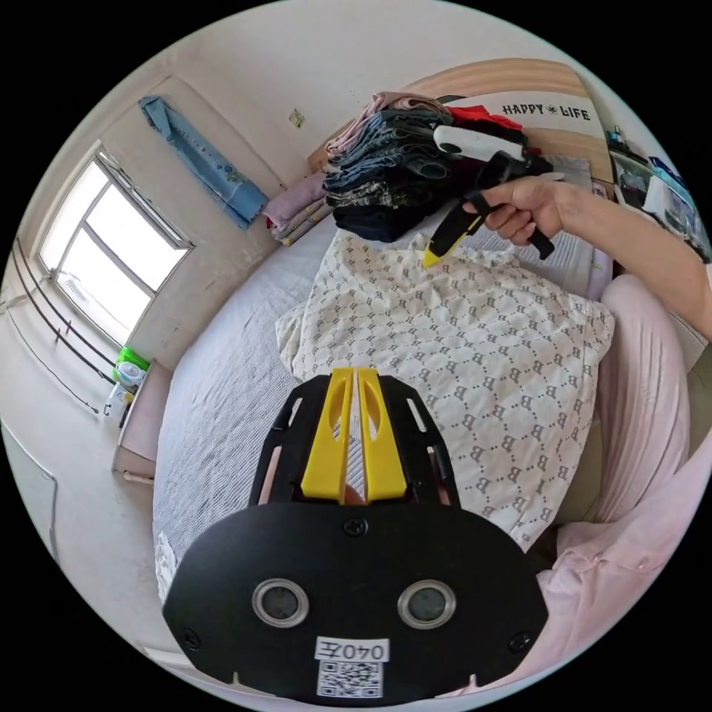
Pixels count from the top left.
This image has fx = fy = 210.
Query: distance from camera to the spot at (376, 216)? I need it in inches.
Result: ~22.6 in
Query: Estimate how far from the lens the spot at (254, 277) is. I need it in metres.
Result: ~1.458 m
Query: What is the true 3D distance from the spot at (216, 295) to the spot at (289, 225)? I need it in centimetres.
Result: ~93.4 cm
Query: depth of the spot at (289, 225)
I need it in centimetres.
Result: ~131.1 cm
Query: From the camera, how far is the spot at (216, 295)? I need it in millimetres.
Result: ~1601 mm
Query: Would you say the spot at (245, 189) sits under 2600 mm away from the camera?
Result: Yep
